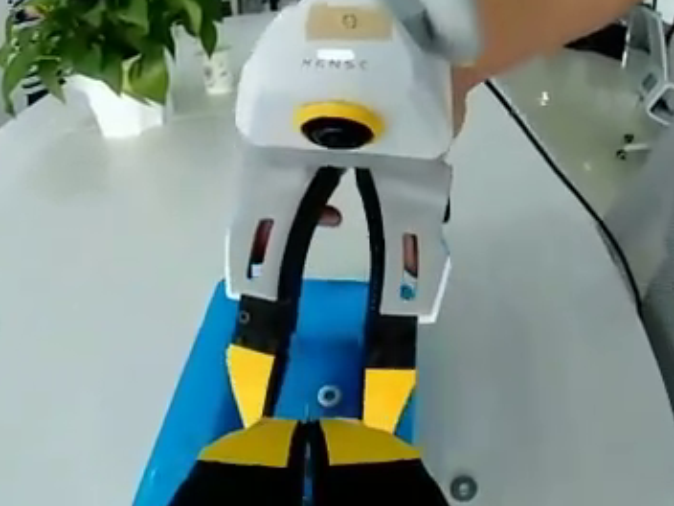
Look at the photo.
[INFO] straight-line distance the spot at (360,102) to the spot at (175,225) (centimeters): 32.7
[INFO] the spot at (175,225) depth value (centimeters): 38.7
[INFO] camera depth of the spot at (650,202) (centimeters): 30.3
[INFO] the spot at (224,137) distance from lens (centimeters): 53.5
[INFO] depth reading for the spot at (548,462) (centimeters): 19.8
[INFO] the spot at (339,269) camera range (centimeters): 33.2
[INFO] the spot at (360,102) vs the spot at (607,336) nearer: spot at (360,102)
